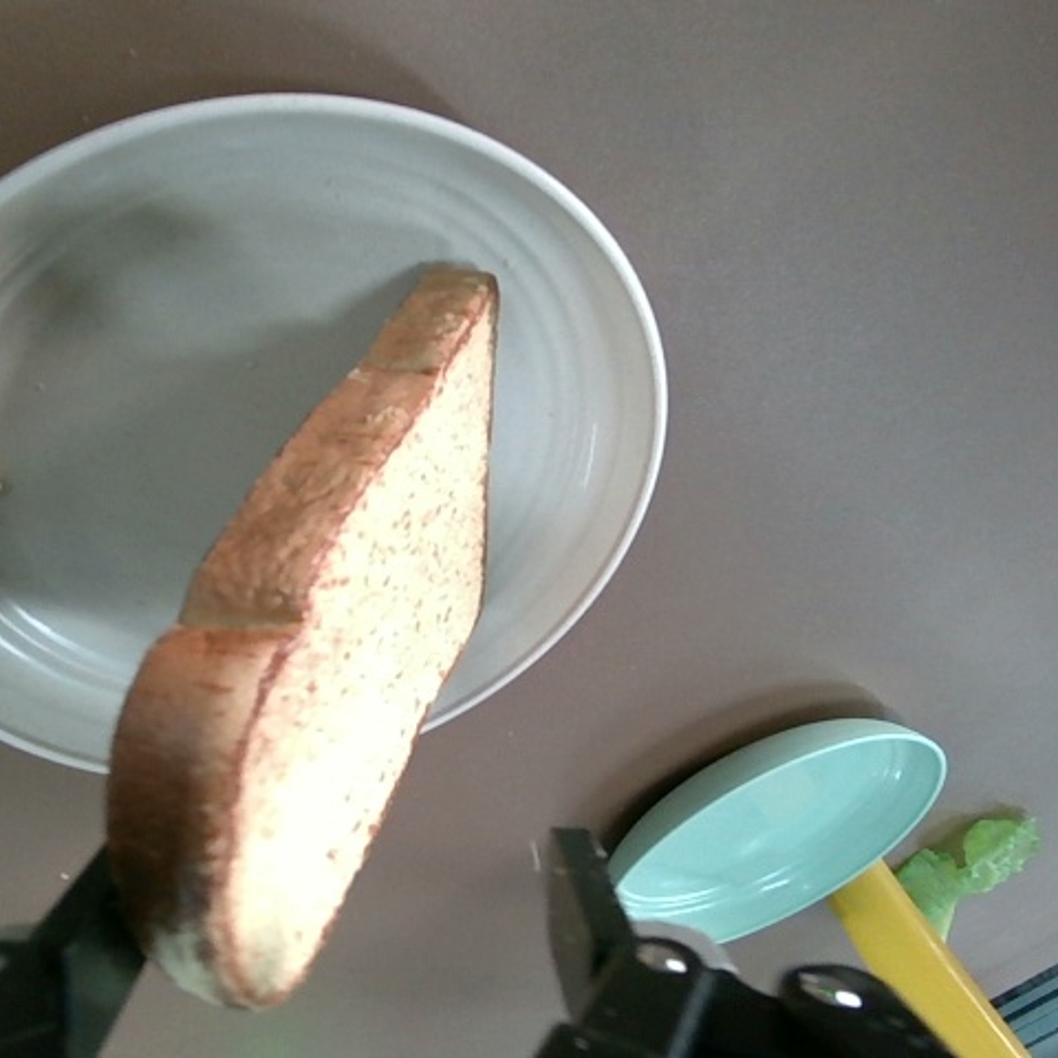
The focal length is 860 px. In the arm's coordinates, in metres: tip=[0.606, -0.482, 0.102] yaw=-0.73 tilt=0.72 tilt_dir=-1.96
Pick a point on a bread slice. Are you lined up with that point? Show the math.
Bread slice: at (336, 640)
Where the gripper would land if lowered vertically: (257, 513)
Gap right in the image ≈ 0.001 m
Gap up in the image ≈ 0.065 m, ignoring height (the point only appears below the landing spot because of the viewpoint)
Image right, in the arm's axes = (cos(yaw), sin(yaw)) = (cos(-0.73), sin(-0.73)) = (0.745, -0.667)
Image up, in the arm's axes = (-sin(yaw), cos(yaw)) = (0.667, 0.745)
Move = gap right * image right + gap up * image up = 0.001 * (0.745, -0.667) + 0.065 * (0.667, 0.745) = (0.044, 0.048) m
New position = tip + move = (0.606, -0.482) + (0.044, 0.048) = (0.650, -0.434) m
Length of the move = sqrt(0.044^2 + 0.048^2) = 0.065 m
Lined up (within 0.02 m)? 0.065 >= 0.02, so no
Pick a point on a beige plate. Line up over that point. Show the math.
Beige plate: at (27, 441)
Where the gripper would land if lowered vertically: (257, 513)
Gap right in the image ≈ -0.049 m
Gap up in the image ≈ 0.042 m
Image right, in the arm's axes = (cos(yaw), sin(yaw)) = (cos(-0.73), sin(-0.73)) = (0.745, -0.667)
Image up, in the arm's axes = (-sin(yaw), cos(yaw)) = (0.667, 0.745)
Move = gap right * image right + gap up * image up = -0.049 * (0.745, -0.667) + 0.042 * (0.667, 0.745) = (-0.008, 0.064) m
New position = tip + move = (0.606, -0.482) + (-0.008, 0.064) = (0.598, -0.418) m
Length of the move = sqrt((-0.008)^2 + 0.064^2) = 0.064 m
Lined up before moving (within 0.02 m)? 0.064 >= 0.02, so no
